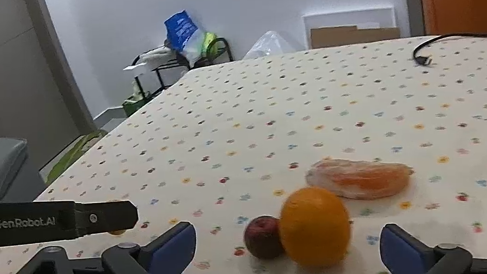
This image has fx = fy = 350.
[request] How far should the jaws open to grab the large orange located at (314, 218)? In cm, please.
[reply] 3.6
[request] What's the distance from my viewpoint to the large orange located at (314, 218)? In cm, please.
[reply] 16.7
